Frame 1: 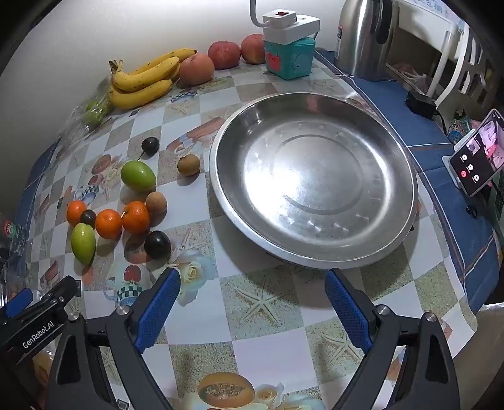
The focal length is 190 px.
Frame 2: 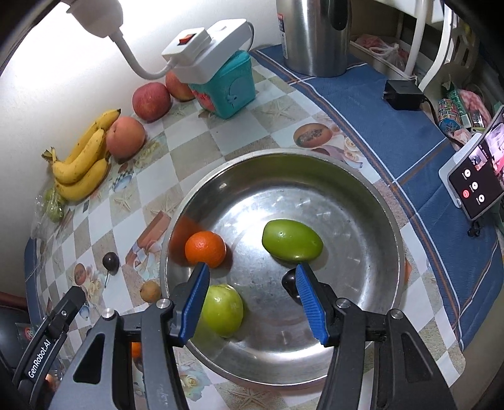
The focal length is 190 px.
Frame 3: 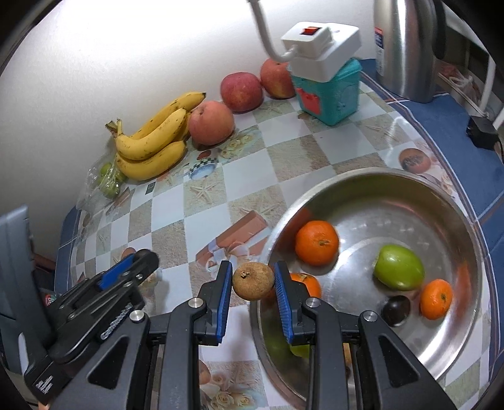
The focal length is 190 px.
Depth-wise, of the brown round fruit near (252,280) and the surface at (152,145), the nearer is the brown round fruit near (252,280).
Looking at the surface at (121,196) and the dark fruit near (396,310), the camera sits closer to the dark fruit near (396,310).
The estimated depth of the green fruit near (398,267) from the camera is 0.119 m.
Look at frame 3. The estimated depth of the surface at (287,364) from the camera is 0.130 m.
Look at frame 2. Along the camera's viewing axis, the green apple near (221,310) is 0.153 m out.
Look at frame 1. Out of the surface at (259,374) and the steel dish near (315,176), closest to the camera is the surface at (259,374).
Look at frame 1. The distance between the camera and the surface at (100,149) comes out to 0.277 m.
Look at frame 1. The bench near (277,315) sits 0.156 m from the camera.
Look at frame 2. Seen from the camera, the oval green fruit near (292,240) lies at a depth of 0.161 m.
